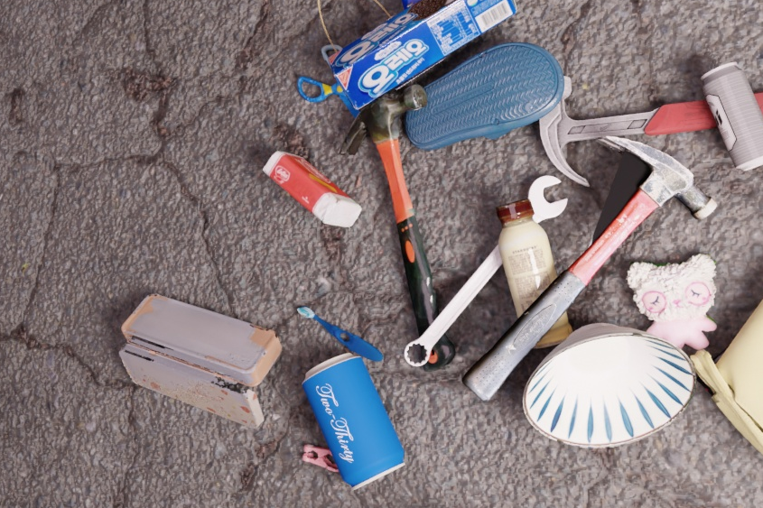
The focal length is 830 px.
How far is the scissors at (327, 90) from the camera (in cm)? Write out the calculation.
Edge pixels: (325, 44), (356, 115)
Actual span across the line of sight ≈ 10.0 cm
Span in the image = √((356 - 325)² + (115 - 44)²) = 77 px
Depth = focal length · actual span / span in the image = 830 · 10.0 / 77 = 107.8 cm
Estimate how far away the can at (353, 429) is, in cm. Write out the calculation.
Edge pixels: (326, 360), (378, 479)
Actual span across the line of sight ≈ 15.5 cm
Span in the image = √((378 - 326)² + (479 - 360)²) = 130 px
Depth = focal length · actual span / span in the image = 830 · 15.5 / 130 = 99.0 cm
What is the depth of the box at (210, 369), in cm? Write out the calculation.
Edge pixels: (121, 327), (267, 374)
Actual span across the line of sight ≈ 20.2 cm
Span in the image = √((267 - 121)² + (374 - 327)²) = 153 px
Depth = focal length · actual span / span in the image = 830 · 20.2 / 153 = 109.6 cm
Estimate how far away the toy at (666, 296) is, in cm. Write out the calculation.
Edge pixels: (698, 253), (698, 350)
Actual span across the line of sight ≈ 10.3 cm
Span in the image = 350 - 253 = 97 px
Depth = focal length · actual span / span in the image = 830 · 10.3 / 97 = 88.1 cm
